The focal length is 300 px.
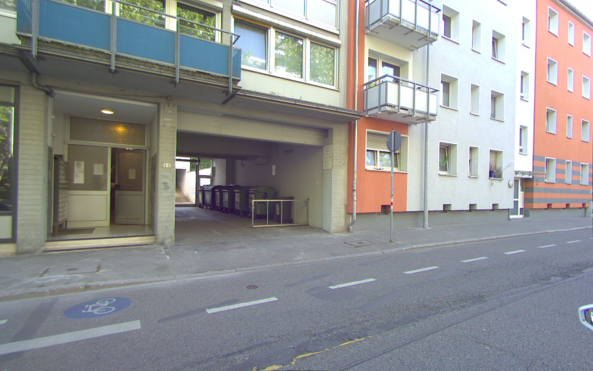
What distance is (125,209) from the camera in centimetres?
952

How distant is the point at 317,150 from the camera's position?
1108 centimetres

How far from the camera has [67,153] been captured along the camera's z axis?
850 cm

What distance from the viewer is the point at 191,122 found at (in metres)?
8.30

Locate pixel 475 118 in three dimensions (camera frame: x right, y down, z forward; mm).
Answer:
(8182, -3074, 14050)

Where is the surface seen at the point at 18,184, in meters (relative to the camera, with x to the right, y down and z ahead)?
(-5.62, -0.07, 6.09)

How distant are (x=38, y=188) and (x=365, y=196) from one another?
8830mm

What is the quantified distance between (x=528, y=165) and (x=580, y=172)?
762 centimetres

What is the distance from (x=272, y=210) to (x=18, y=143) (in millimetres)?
9423

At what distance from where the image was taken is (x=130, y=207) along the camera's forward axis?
953 centimetres

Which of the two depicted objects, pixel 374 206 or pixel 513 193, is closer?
pixel 374 206

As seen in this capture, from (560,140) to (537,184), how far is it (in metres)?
3.95

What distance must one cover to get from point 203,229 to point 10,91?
5.29 m

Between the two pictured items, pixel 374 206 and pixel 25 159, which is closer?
pixel 25 159

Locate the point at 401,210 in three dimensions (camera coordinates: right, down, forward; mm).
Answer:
(4011, 831, 11839)

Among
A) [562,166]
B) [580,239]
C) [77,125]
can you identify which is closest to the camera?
[77,125]

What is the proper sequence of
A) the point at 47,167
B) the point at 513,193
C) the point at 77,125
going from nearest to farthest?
the point at 47,167 < the point at 77,125 < the point at 513,193

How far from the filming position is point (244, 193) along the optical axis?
572 inches

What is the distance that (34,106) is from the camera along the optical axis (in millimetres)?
6201

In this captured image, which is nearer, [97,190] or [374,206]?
[97,190]

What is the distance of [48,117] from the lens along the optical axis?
690cm

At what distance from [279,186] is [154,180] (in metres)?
6.63

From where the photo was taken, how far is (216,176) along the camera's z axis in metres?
20.6
